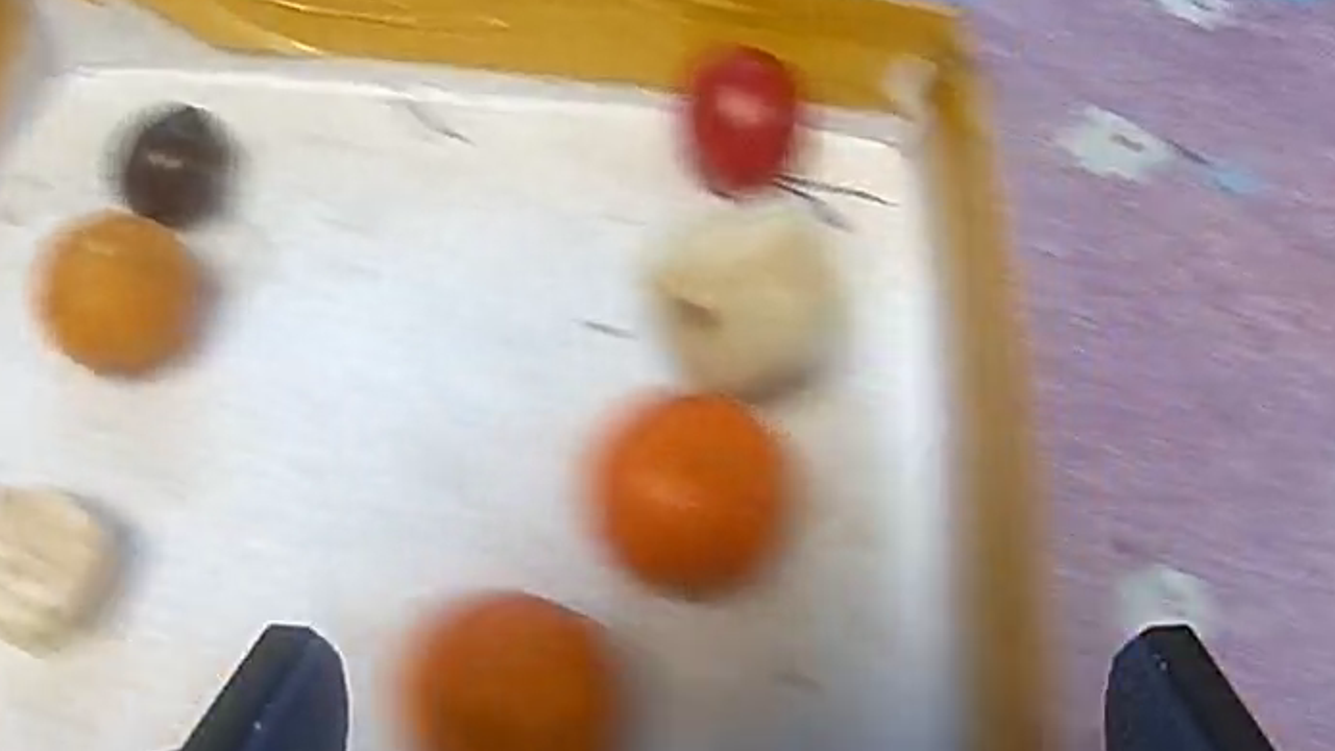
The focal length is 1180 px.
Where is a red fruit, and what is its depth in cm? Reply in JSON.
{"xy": [742, 116], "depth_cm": 24.8}
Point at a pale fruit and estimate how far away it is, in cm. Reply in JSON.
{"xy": [752, 308], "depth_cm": 21.6}
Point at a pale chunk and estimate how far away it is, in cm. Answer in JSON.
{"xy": [41, 567], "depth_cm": 17.5}
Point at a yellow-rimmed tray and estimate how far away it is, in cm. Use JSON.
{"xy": [1011, 385], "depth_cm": 19.0}
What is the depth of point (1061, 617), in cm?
20.9
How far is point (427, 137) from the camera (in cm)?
26.3
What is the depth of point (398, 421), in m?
0.218
